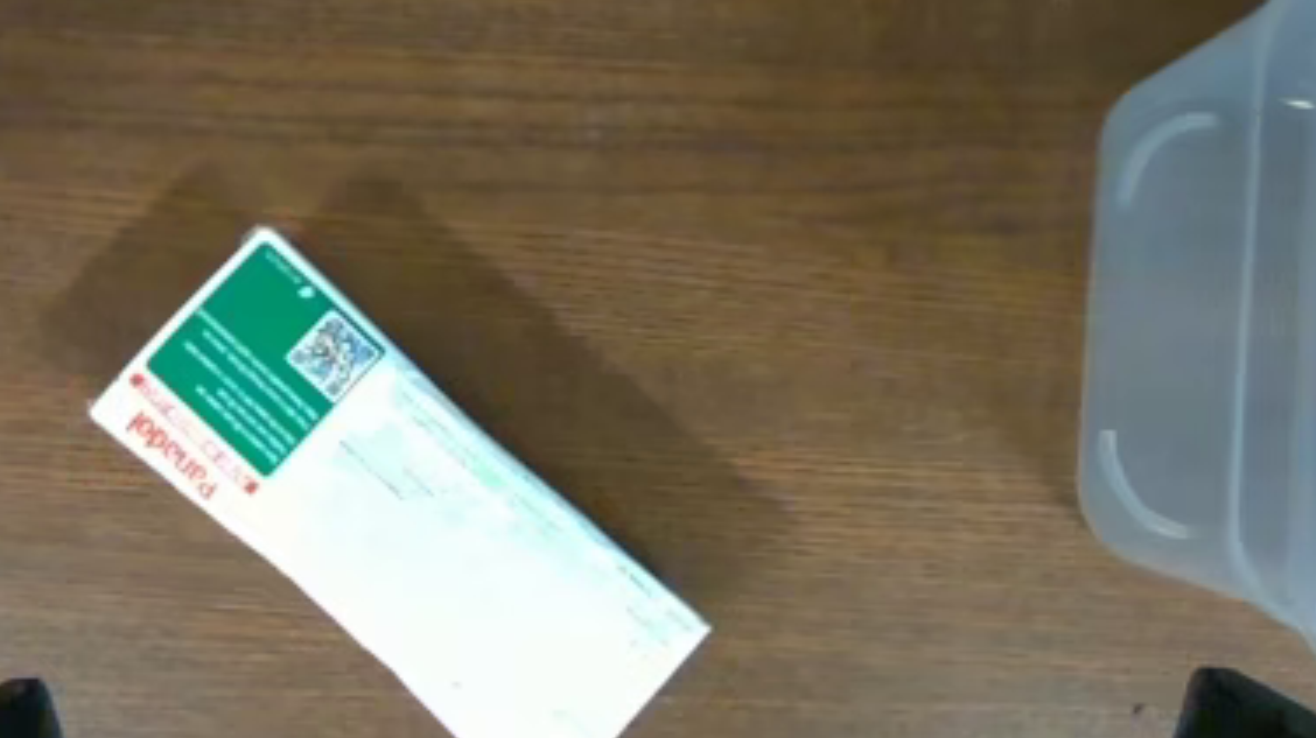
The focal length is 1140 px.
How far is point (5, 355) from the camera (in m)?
0.247
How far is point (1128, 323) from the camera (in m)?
0.246
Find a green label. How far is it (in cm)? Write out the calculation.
Position in the image: (271, 351)
Edges: (204, 422), (324, 294)
Size in pixels = √((324 − 204)² + (422 − 294)²) = 175 px
True size ≈ 3.4 cm
Depth = focal length × true size / size in pixels = 1140 × 3.4 / 175 = 22.1 cm
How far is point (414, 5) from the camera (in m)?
0.259
